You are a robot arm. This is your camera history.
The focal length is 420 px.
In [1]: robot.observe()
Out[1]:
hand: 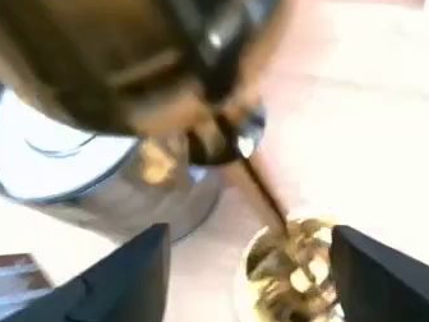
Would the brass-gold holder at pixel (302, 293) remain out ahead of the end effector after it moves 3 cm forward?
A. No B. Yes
B. Yes
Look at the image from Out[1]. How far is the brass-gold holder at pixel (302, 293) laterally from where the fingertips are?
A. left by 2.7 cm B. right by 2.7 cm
B. right by 2.7 cm
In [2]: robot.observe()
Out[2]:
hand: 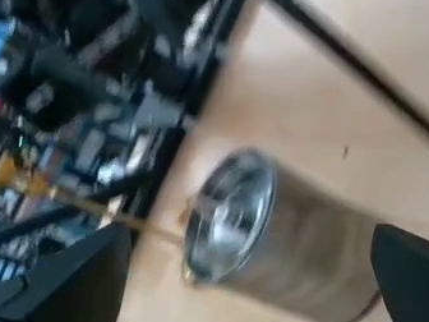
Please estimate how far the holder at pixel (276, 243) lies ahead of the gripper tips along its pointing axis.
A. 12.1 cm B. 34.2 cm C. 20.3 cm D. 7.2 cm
D. 7.2 cm
